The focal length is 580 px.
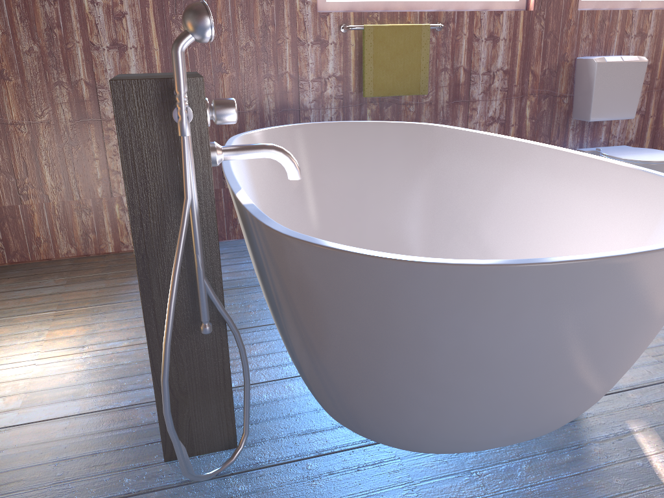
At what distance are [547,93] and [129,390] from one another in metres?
2.87

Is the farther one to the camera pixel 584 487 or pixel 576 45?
pixel 576 45

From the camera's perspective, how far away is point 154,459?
150 cm

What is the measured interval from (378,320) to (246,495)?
0.59 meters

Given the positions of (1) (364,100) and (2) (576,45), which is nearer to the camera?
(1) (364,100)

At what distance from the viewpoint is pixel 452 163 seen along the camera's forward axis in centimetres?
252

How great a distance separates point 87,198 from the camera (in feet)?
9.62

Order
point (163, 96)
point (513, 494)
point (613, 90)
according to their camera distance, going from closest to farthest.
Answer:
point (163, 96) → point (513, 494) → point (613, 90)

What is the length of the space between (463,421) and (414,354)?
0.84 ft

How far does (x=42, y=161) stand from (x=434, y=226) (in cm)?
193

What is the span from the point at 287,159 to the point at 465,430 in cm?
77

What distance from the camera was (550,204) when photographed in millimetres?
2007

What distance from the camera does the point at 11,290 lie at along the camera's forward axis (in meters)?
2.58

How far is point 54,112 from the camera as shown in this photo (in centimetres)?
277

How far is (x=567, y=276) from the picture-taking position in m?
1.01

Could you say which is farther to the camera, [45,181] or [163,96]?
[45,181]

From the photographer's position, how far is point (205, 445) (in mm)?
1509

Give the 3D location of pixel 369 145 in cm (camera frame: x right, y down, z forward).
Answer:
(18, -50, 278)

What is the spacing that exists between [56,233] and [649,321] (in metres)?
2.72

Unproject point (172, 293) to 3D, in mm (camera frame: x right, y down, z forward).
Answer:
(-341, 95, 1225)

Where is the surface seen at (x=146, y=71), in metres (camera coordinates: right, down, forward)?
(-0.91, -0.87, 2.82)

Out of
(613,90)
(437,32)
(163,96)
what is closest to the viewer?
(163,96)

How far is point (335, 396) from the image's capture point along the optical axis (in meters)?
1.40
